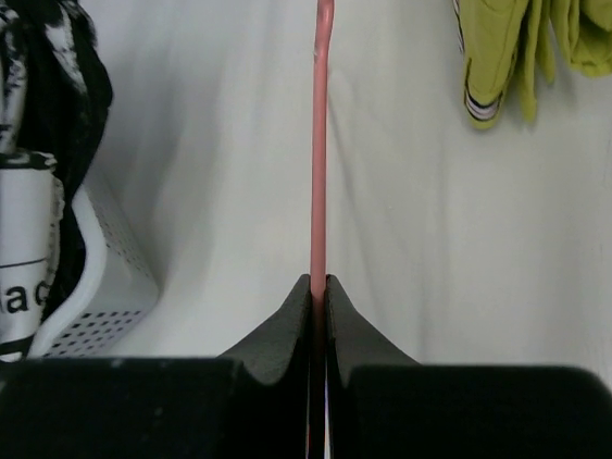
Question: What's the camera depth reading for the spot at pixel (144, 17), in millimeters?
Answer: 536 mm

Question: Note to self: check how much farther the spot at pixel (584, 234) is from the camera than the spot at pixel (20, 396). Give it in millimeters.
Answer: 218 mm

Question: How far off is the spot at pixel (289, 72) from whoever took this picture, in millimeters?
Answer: 401 mm

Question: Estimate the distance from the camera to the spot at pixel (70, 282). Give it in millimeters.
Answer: 289 mm

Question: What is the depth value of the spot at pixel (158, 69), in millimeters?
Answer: 487 mm

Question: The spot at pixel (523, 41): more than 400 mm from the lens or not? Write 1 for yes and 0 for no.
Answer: 0

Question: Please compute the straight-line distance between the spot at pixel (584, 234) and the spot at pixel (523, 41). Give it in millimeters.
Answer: 120 mm

